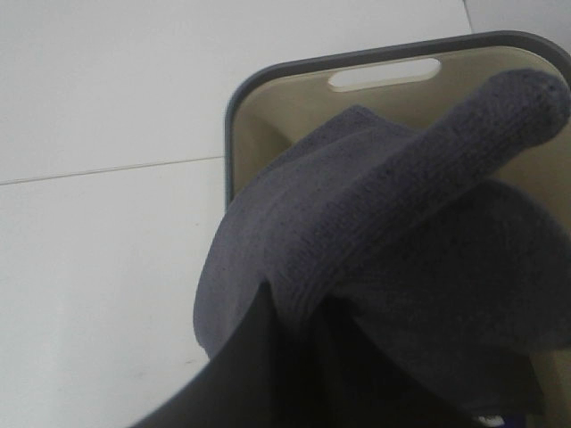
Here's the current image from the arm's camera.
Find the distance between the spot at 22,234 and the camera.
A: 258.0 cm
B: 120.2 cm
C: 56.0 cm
C
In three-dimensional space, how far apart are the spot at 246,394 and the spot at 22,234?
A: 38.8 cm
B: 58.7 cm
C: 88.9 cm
B
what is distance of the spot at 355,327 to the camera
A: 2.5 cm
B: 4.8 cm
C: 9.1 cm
C
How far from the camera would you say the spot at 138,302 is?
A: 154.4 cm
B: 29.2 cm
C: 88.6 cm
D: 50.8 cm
D
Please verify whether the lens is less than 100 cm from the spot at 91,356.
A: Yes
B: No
A
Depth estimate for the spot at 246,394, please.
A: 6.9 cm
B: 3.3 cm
A
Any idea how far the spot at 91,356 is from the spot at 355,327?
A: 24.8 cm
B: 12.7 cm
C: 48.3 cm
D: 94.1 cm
C
